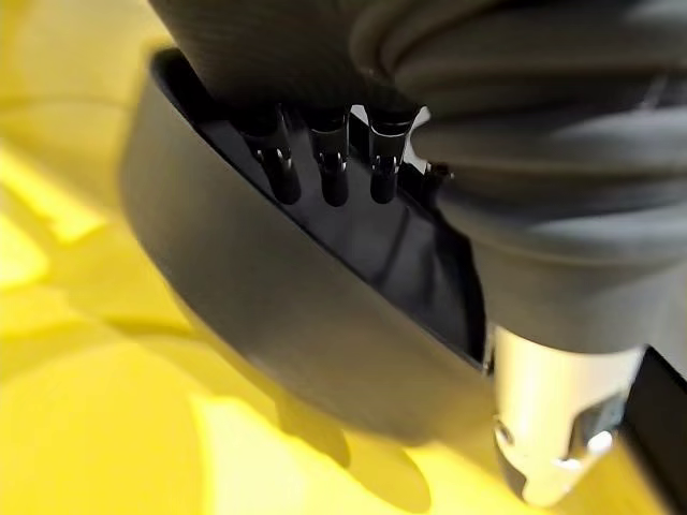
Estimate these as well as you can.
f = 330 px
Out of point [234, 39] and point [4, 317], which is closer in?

point [234, 39]

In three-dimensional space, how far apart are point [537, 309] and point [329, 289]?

53 millimetres

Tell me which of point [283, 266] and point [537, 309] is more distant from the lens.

point [283, 266]

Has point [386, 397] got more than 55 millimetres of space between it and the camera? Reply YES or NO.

YES

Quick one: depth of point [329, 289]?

94 millimetres

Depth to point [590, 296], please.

53 millimetres

